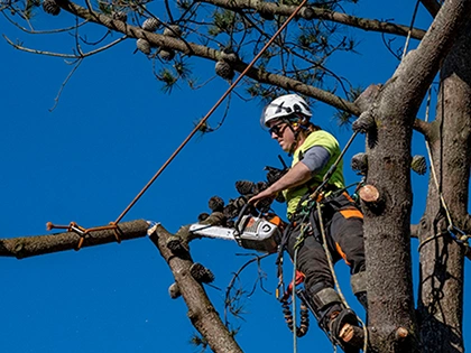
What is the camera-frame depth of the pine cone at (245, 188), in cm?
981.9
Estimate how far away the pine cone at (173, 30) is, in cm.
1131.5
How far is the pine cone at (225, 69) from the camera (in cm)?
1090.9
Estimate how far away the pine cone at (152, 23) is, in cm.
1128.3
